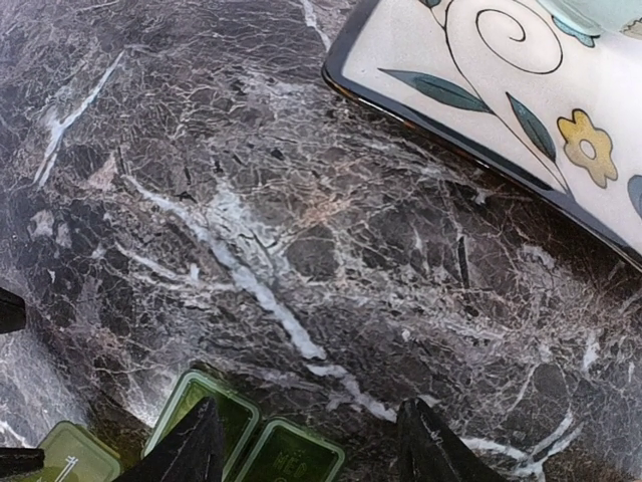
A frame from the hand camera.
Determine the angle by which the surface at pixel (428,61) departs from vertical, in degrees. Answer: 80
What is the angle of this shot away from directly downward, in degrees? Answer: 9
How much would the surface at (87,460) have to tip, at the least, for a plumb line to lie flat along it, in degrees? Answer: 66
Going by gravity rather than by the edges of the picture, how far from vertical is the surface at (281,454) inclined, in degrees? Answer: 90
